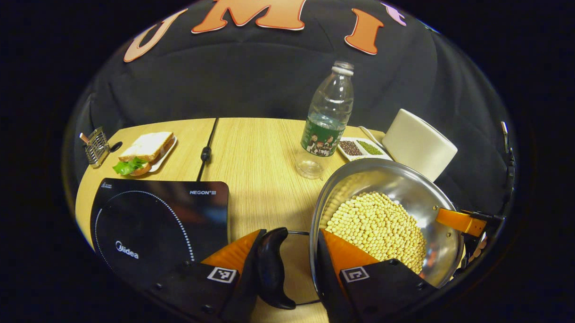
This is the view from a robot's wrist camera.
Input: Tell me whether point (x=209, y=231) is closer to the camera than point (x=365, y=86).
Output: yes
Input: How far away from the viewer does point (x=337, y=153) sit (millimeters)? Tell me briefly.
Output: Somewhere near 333mm.
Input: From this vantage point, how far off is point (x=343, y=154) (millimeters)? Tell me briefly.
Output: Somewhere near 311mm.
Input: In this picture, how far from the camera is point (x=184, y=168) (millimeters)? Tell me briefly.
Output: 234mm from the camera.
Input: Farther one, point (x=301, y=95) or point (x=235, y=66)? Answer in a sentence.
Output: Point (x=301, y=95) sits farther back.
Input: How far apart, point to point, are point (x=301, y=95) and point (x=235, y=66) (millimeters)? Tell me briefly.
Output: Looks like 237mm.
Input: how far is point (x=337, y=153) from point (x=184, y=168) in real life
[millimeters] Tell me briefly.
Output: Roughly 325mm.
